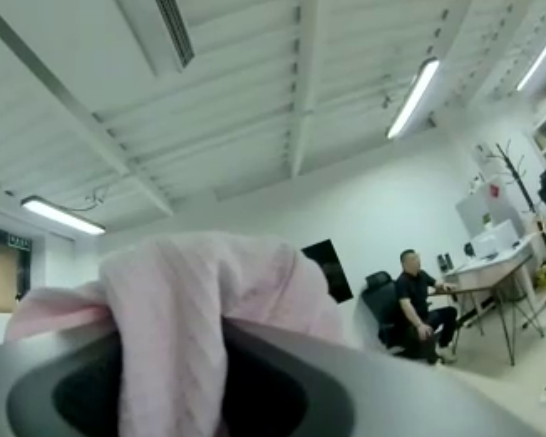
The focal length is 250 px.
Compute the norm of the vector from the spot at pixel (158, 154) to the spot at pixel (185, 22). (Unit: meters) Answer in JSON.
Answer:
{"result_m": 1.54}
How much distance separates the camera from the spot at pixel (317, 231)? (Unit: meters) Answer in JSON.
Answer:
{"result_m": 3.37}
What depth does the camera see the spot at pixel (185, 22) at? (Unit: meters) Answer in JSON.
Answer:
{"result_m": 0.99}
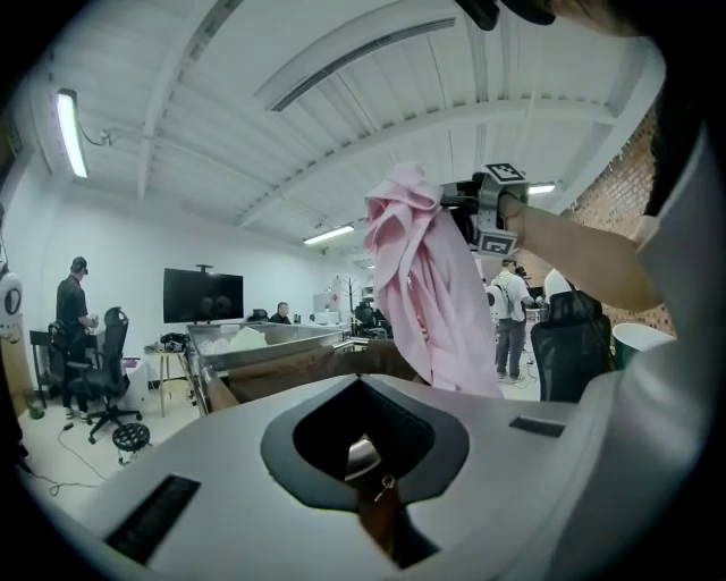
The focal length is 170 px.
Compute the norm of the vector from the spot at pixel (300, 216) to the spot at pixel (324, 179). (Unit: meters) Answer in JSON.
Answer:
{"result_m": 1.07}
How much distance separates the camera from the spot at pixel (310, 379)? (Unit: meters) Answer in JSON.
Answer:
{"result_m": 0.37}
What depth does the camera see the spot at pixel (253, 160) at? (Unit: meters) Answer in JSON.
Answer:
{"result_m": 1.57}
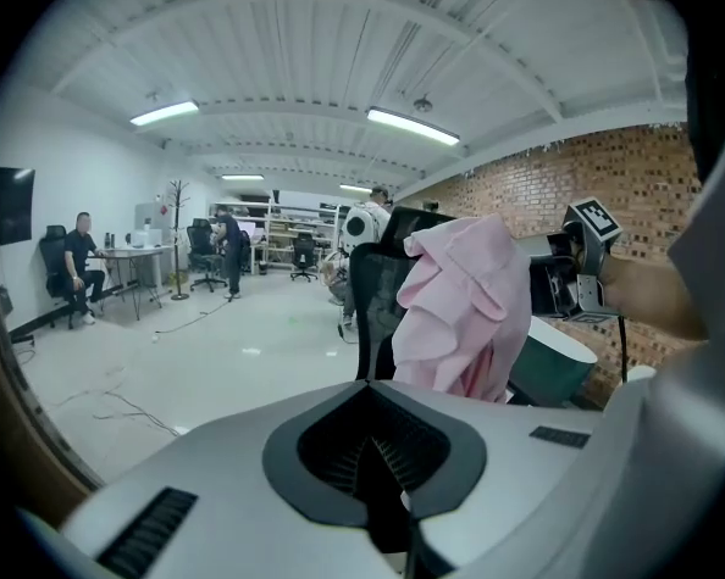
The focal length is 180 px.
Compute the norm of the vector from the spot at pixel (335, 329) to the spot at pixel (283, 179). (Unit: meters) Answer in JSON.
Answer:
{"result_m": 4.34}
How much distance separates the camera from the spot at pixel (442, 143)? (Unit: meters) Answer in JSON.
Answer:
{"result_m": 2.43}
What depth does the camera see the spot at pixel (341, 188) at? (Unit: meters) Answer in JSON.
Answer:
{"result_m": 4.65}
